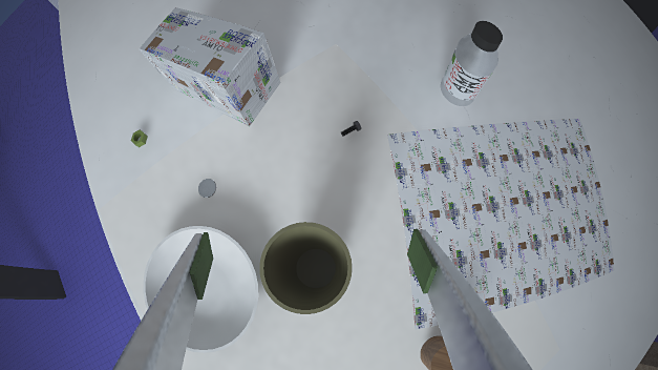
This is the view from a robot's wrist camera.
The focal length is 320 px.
Q: how far are the fingertips from the surface at <227, 303>?
Answer:
Approx. 20.3 centimetres
Q: how far are the fingertips from the coin at <207, 187>?
Answer:
Approx. 22.9 centimetres
Q: how far are the fingertips from the cylinder at <437, 358>?
Answer:
Approx. 19.2 centimetres
Q: how far are the fingertips from the box at <214, 62>?
Answer:
Approx. 21.6 centimetres
Q: how far are the fingertips from the bottle at <471, 64>?
Answer:
Approx. 25.1 centimetres
Q: how far are the fingertips from the bowl at <223, 291>?
Answer:
Approx. 20.3 centimetres
would 6 centimetres of forward travel leave the gripper short of the sheet of paper at <505, 208>
Return a boolean.
Answer:
True
